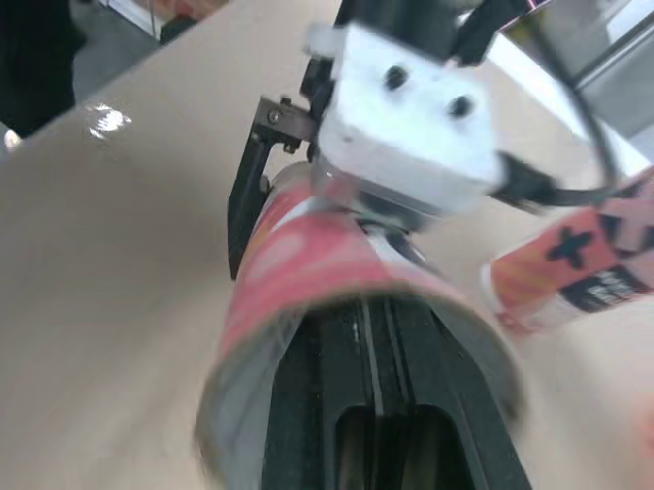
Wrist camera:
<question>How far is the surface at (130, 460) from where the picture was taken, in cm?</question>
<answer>Roughly 16.1 cm.</answer>
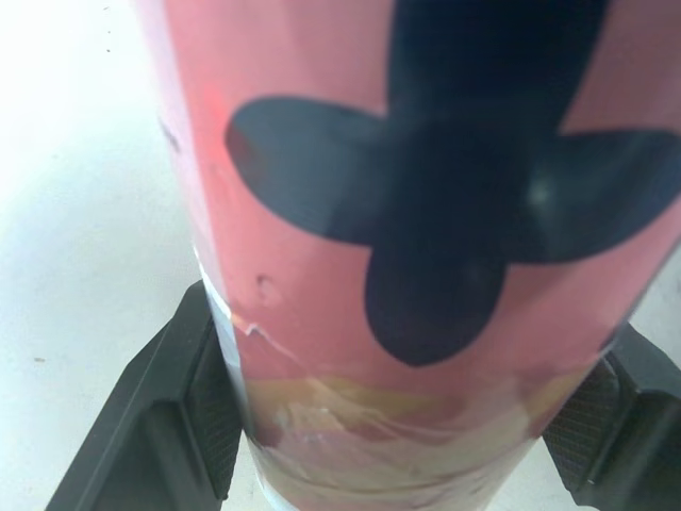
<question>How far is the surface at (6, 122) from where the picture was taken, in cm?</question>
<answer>Roughly 13.9 cm.</answer>
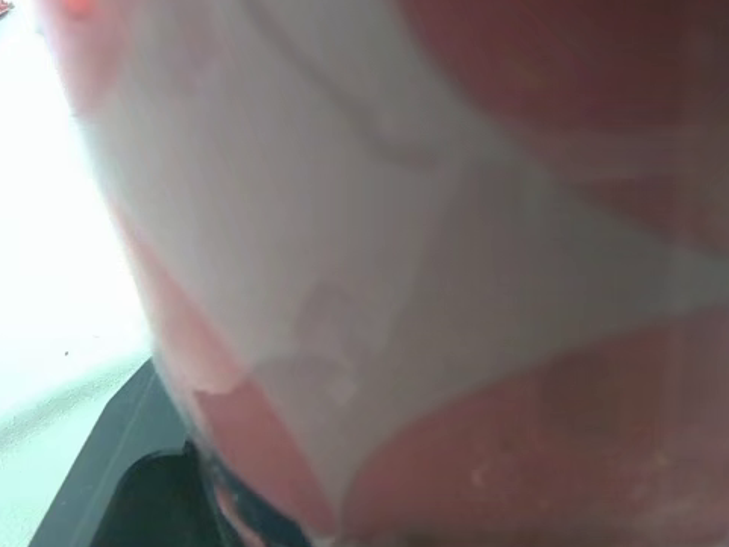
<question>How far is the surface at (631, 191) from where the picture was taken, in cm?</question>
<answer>Roughly 4.6 cm.</answer>
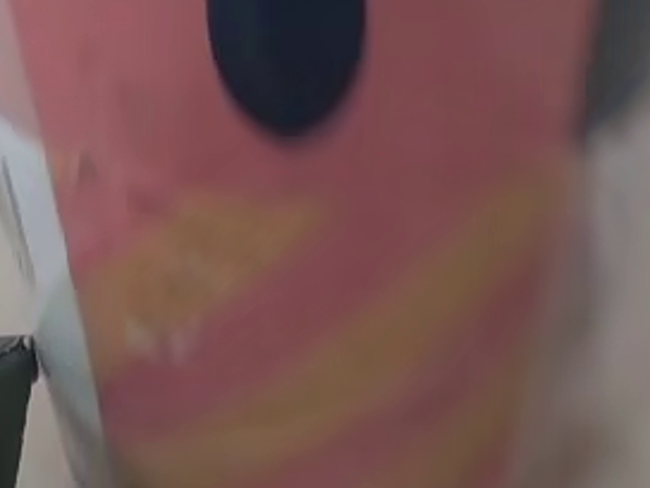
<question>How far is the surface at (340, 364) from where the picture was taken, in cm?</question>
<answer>Roughly 7.4 cm.</answer>
